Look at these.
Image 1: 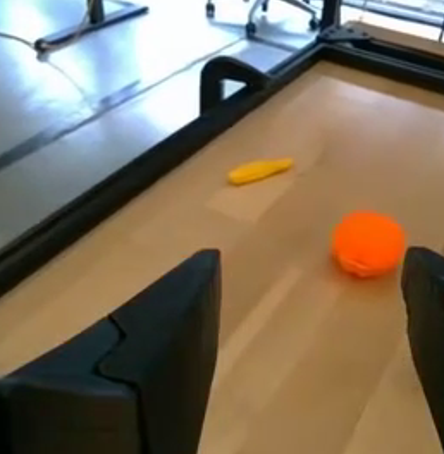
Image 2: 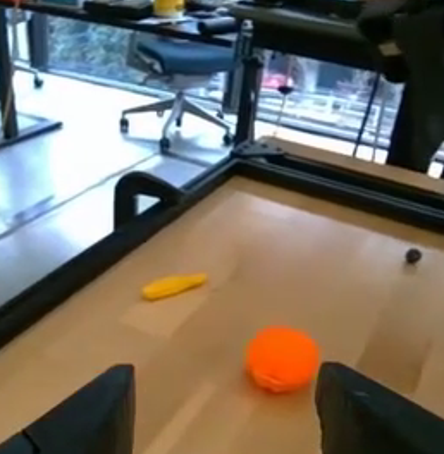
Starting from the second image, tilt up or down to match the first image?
Down
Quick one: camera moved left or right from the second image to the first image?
Left
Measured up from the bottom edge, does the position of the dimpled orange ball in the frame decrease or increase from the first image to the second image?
Decrease
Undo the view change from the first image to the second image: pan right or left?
Left
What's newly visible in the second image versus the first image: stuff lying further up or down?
Up
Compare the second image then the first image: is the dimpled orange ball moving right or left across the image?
Right
